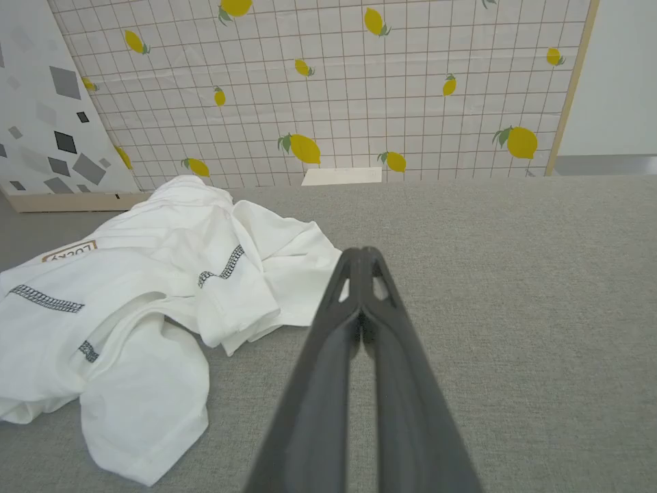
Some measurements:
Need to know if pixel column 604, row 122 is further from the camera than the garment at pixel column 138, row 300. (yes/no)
Yes.
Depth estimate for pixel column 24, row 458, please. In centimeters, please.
22.4 centimeters.
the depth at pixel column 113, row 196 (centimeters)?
117.2 centimeters.
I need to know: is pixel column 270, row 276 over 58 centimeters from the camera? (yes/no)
No.
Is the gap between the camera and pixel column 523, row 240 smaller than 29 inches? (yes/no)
Yes.
